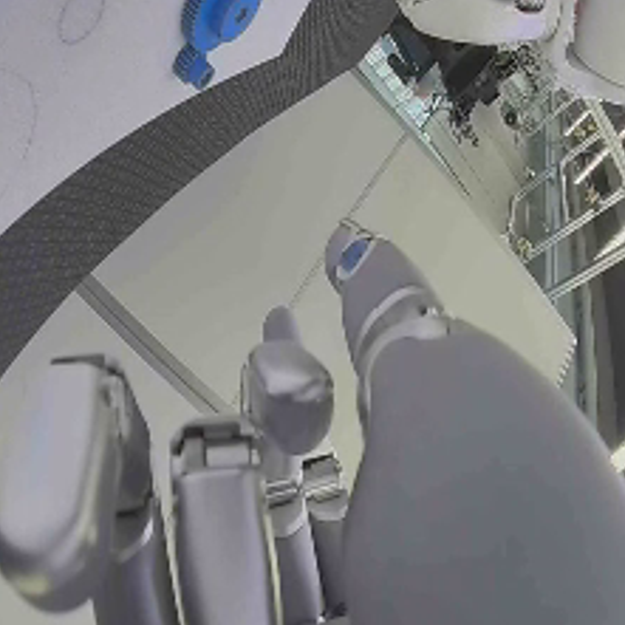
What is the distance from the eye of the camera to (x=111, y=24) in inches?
6.43

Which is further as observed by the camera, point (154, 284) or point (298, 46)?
point (154, 284)

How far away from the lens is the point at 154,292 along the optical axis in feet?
3.141

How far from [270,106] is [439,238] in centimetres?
100.4

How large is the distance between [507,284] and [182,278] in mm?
1205

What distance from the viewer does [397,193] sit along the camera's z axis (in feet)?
4.372

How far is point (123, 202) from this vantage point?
321mm

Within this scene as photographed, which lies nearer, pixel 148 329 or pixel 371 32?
pixel 371 32

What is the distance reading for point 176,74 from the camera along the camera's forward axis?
24.3cm

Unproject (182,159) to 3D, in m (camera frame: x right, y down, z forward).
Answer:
(-0.136, -0.126, 0.383)

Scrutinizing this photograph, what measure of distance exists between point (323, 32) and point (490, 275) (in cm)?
118.9

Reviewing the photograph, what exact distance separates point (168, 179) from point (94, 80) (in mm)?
206

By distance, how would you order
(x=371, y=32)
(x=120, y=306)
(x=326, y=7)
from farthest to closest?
(x=120, y=306), (x=371, y=32), (x=326, y=7)

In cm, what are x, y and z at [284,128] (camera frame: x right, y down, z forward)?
(-10.1, -46.8, 119.5)

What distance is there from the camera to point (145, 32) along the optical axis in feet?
0.626

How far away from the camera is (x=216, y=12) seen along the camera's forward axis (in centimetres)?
21.0

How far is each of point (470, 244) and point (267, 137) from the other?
0.808 meters

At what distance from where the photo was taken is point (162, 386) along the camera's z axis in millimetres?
926

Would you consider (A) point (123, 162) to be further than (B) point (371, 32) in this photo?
No

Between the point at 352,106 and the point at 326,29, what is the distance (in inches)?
34.98

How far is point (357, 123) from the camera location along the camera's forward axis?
4.262 ft

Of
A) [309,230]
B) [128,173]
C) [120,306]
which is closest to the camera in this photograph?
[128,173]

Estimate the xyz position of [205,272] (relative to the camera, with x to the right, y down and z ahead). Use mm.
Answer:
(-293, -89, 1042)
